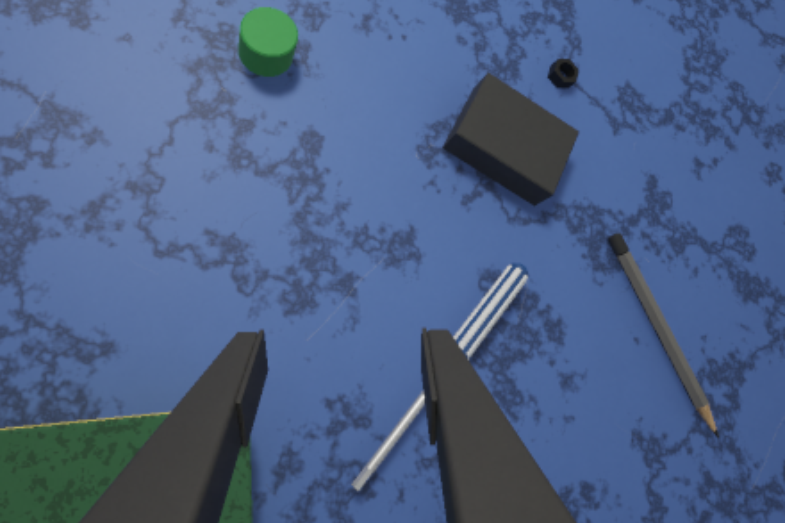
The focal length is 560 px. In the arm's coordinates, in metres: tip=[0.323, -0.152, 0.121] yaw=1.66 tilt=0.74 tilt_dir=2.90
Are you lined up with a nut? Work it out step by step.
Nut: at (559, 77)
Going straight down, the gripper lands at: (287, 365)
Error right in the image ~ 0.160 m
Error up in the image ~ 0.174 m
Image right, in the arm's axes = (cos(yaw), sin(yaw)) = (cos(1.66), sin(1.66)) = (-0.089, 0.996)
Image up, in the arm's axes = (-sin(yaw), cos(yaw)) = (-0.996, -0.089)
Move = error right * image right + error up * image up = 0.160 * (-0.089, 0.996) + 0.174 * (-0.996, -0.089) = (-0.188, 0.144) m
New position = tip + move = (0.323, -0.152) + (-0.188, 0.144) = (0.135, -0.008) m
Distance to move = sqrt((-0.188)**2 + 0.144**2) = 0.237 m
Lined up (within 0.02 m)? 0.237 >= 0.02, so no
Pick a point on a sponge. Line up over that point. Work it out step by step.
Sponge: at (43, 489)
Going straight down, the gripper lands at: (287, 365)
Error right in the image ~ -0.089 m
Error up in the image ~ -0.044 m
Image right, in the arm's axes = (cos(yaw), sin(yaw)) = (cos(1.66), sin(1.66)) = (-0.089, 0.996)
Image up, in the arm's axes = (-sin(yaw), cos(yaw)) = (-0.996, -0.089)
Move = error right * image right + error up * image up = -0.089 * (-0.089, 0.996) + (-0.044) * (-0.996, -0.089) = (0.052, -0.085) m
New position = tip + move = (0.323, -0.152) + (0.052, -0.085) = (0.375, -0.237) m
Distance to move = sqrt(0.052**2 + (-0.085)**2) = 0.100 m
Lined up before the move (within 0.02 m)? 0.100 >= 0.02, so no
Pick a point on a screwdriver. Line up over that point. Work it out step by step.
Screwdriver: at (468, 341)
Going straight down, the gripper lands at: (287, 365)
Error right in the image ~ 0.087 m
Error up in the image ~ 0.011 m
Image right, in the arm's axes = (cos(yaw), sin(yaw)) = (cos(1.66), sin(1.66)) = (-0.089, 0.996)
Image up, in the arm's axes = (-sin(yaw), cos(yaw)) = (-0.996, -0.089)
Move = error right * image right + error up * image up = 0.087 * (-0.089, 0.996) + 0.011 * (-0.996, -0.089) = (-0.019, 0.086) m
New position = tip + move = (0.323, -0.152) + (-0.019, 0.086) = (0.304, -0.066) m
Distance to move = sqrt((-0.019)**2 + 0.086**2) = 0.088 m
Lined up before the move (within 0.02 m)? 0.088 >= 0.02, so no
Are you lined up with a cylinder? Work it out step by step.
Cylinder: at (266, 41)
Going straight down, the gripper lands at: (287, 365)
Error right in the image ~ -0.020 m
Error up in the image ~ 0.158 m
Image right, in the arm's axes = (cos(yaw), sin(yaw)) = (cos(1.66), sin(1.66)) = (-0.089, 0.996)
Image up, in the arm's axes = (-sin(yaw), cos(yaw)) = (-0.996, -0.089)
Move = error right * image right + error up * image up = -0.020 * (-0.089, 0.996) + 0.158 * (-0.996, -0.089) = (-0.156, -0.034) m
New position = tip + move = (0.323, -0.152) + (-0.156, -0.034) = (0.167, -0.186) m
Distance to move = sqrt((-0.156)**2 + (-0.034)**2) = 0.160 m
Lined up (within 0.02 m)? 0.160 >= 0.02, so no
